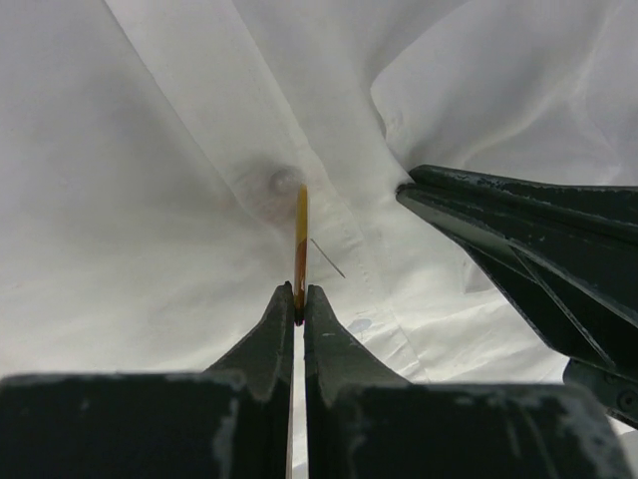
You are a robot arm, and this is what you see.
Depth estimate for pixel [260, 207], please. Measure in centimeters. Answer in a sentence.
The camera sees pixel [260, 207] at a depth of 15.3 centimeters.
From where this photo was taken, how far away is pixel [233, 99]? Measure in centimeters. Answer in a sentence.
Pixel [233, 99] appears at a camera distance of 12.9 centimeters.
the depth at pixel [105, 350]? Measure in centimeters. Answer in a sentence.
Seen from the camera, pixel [105, 350] lies at a depth of 16.6 centimeters.
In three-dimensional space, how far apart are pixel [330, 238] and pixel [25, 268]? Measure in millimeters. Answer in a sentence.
The estimated distance from pixel [25, 268] to pixel [330, 238] is 106 millimeters.
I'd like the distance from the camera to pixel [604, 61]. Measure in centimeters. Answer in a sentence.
Pixel [604, 61] lies at roughly 17.4 centimeters from the camera.
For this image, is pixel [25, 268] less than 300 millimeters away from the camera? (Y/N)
Y
